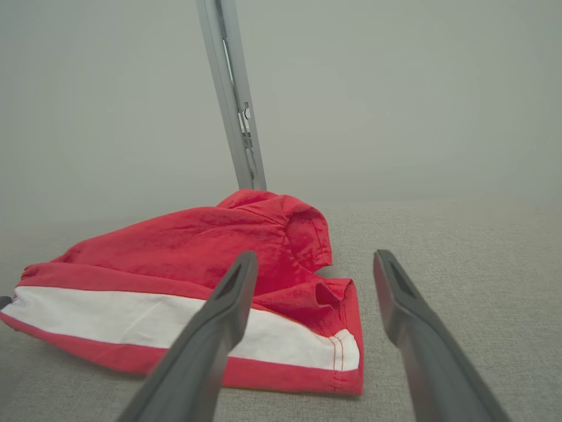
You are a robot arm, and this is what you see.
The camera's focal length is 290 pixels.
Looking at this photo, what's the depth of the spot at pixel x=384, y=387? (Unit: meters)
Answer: Around 0.178 m
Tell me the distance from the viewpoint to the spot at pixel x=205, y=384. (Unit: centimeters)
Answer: Around 6.5 cm
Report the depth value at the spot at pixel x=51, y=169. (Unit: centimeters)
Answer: Around 83.5 cm
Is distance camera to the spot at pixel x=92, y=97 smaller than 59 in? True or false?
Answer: True
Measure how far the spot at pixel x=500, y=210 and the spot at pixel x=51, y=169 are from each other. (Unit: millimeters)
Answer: Around 1044 mm
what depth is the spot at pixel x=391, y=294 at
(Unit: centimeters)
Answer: Around 7.9 cm
